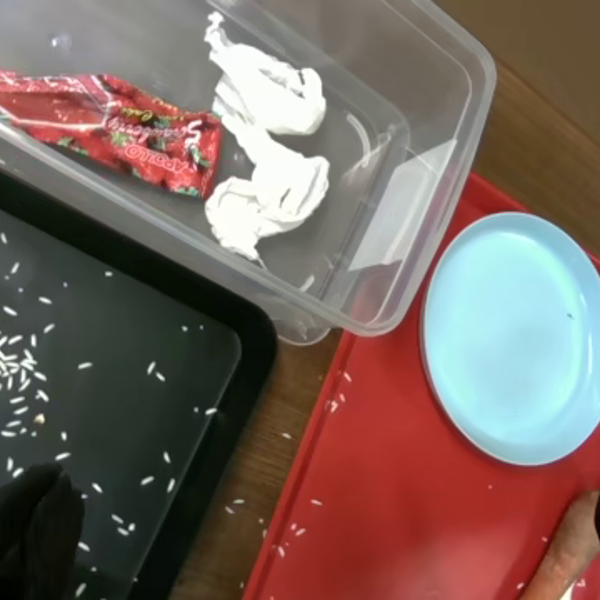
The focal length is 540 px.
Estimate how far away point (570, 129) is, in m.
0.477
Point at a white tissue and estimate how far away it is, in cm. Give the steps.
Position in the image: (269, 90)
Opposite edges: (210, 54), (320, 120)
Span in the image = √((320 − 210)² + (120 − 54)²) = 128 px
Physical span ≈ 7.5 cm
Depth = focal length × physical span ÷ span in the image = 540 × 7.5 ÷ 128 = 31.6 cm
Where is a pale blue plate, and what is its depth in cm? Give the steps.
Position in the image: (517, 310)
Opposite edges: (519, 214), (519, 464)
Span in the image = 464 − 214 = 250 px
Physical span ≈ 18.7 cm
Depth = focal length × physical span ÷ span in the image = 540 × 18.7 ÷ 250 = 40.4 cm
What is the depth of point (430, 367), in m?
0.363
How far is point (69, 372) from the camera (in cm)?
28.8
